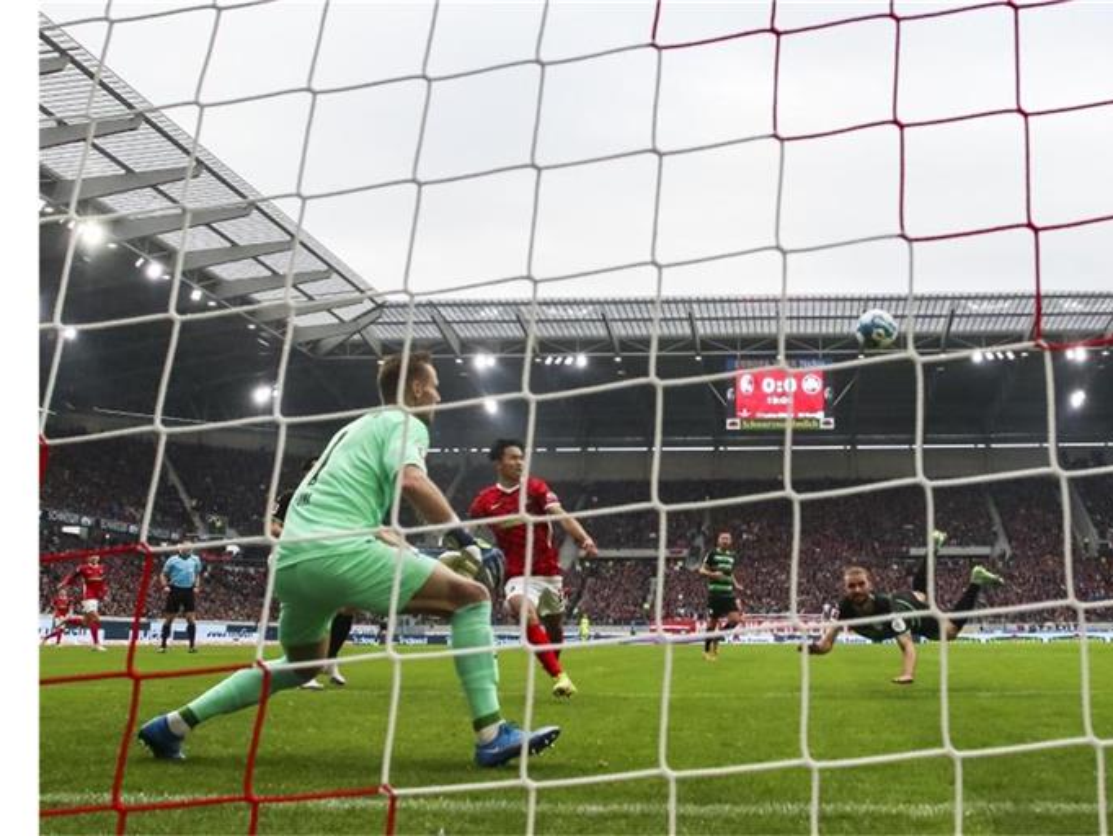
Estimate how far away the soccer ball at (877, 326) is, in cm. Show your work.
Endpoints: (855, 328), (899, 328)
Real size: about 30.1 cm
Apparent size = 899 - 855 = 44 px
Focal length: about 1110 px
Distance = focal length * real size / apparent size = 1110 * 30.1 / 44 = 759.3 cm
